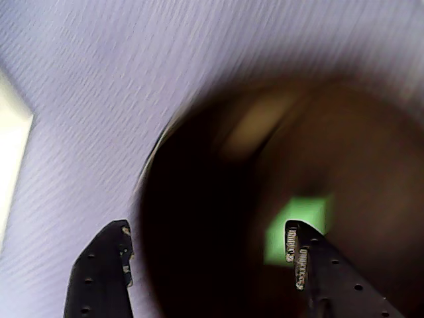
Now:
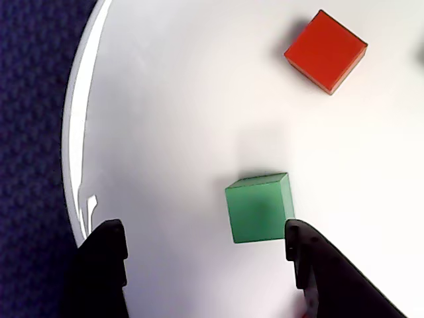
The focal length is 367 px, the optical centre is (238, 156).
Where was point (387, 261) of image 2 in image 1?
out of view
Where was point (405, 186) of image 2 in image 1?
out of view
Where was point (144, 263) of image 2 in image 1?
out of view
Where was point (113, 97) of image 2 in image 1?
out of view
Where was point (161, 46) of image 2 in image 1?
out of view
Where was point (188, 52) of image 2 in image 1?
out of view
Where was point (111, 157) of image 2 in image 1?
out of view
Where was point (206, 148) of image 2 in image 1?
out of view
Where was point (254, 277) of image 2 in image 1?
out of view
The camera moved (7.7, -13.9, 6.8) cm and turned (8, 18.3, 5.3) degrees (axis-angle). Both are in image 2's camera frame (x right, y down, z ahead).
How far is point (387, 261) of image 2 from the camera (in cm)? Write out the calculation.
In image 1: out of view, so can't triangulate
Depth ≈ 12.8 cm
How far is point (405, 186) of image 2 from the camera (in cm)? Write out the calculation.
In image 1: out of view, so can't triangulate
Depth ≈ 12.7 cm
